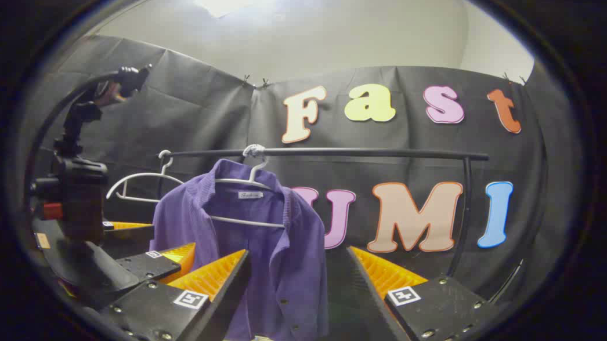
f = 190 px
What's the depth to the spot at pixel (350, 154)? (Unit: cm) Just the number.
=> 35.5
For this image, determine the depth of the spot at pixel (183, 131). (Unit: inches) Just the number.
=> 28.3
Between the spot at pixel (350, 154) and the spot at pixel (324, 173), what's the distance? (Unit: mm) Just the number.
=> 446
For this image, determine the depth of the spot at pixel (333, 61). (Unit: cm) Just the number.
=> 97.6
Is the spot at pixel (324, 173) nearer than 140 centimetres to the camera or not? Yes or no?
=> yes
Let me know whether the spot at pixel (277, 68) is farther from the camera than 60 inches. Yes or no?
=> no
